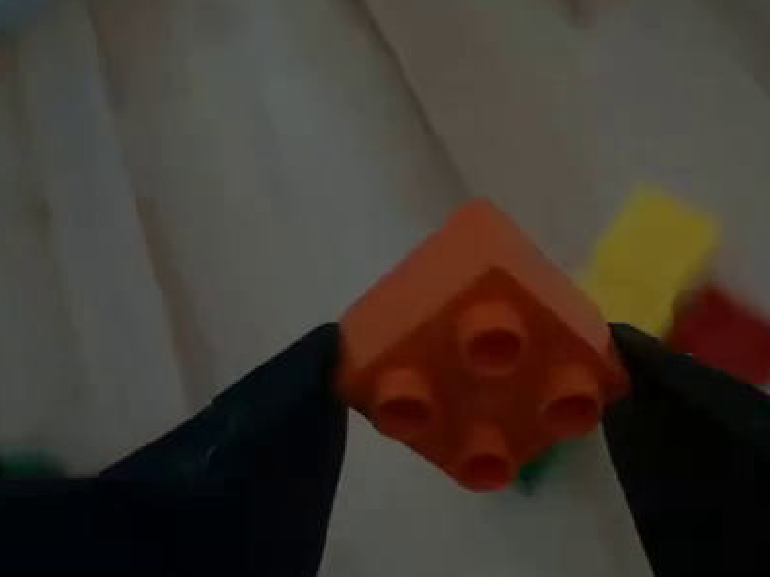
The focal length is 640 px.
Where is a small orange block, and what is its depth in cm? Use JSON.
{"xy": [482, 375], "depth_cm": 8.2}
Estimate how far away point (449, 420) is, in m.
0.088
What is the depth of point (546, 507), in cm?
20.6
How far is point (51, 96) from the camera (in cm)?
33.7
